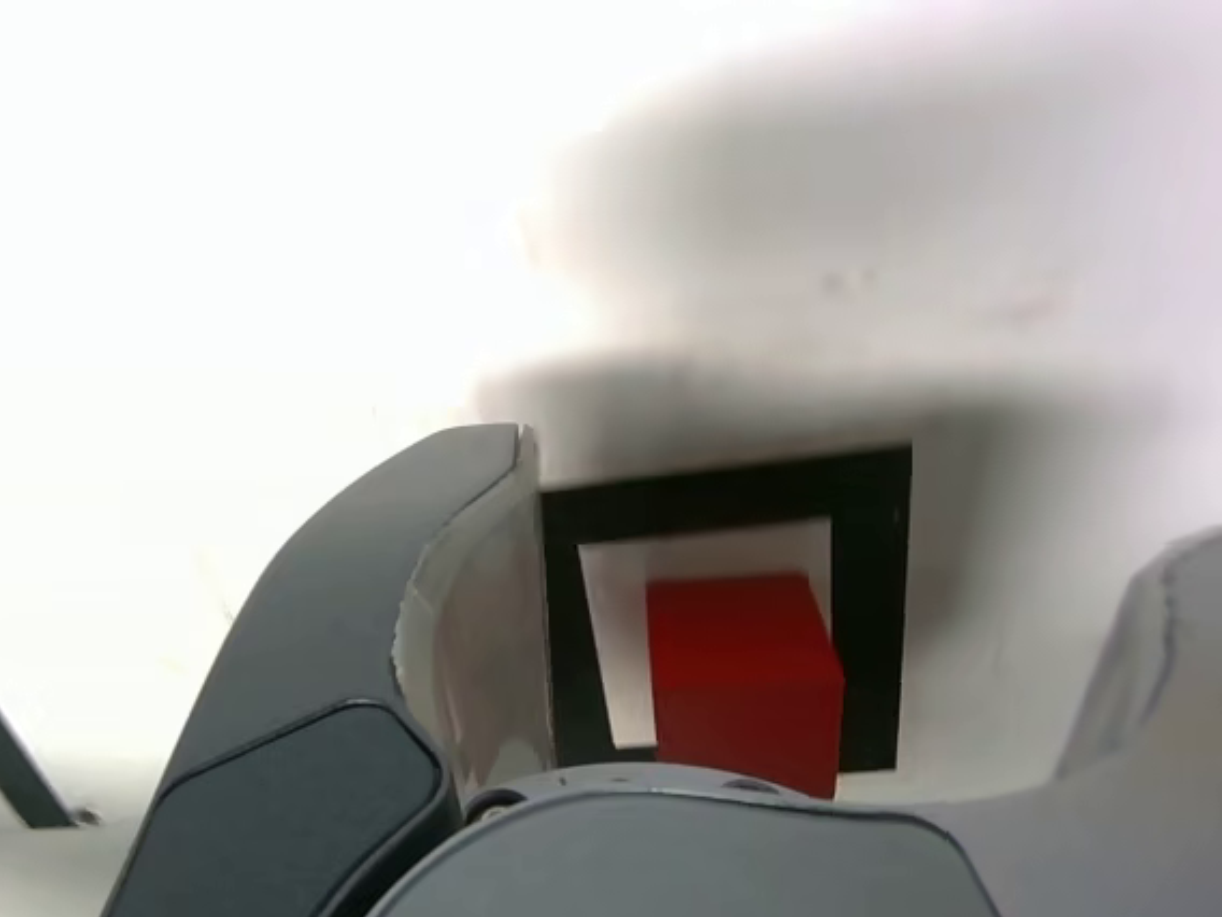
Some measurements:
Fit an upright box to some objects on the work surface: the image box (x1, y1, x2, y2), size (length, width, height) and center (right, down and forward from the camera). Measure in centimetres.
red cube: [648, 573, 843, 799]; [3.9, 3.1, 4.3]; [3.0, 5.2, 20.2] cm

